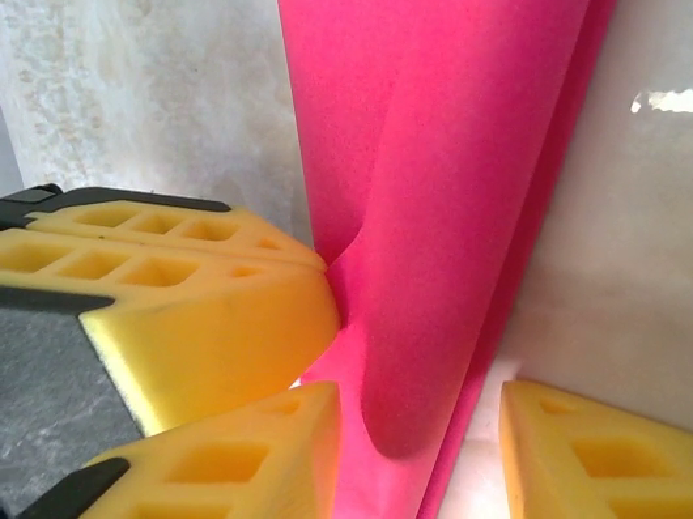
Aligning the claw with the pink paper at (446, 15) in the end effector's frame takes three millimetres to the right and sixty-six millimetres up.
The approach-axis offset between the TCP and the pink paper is eleven millimetres.
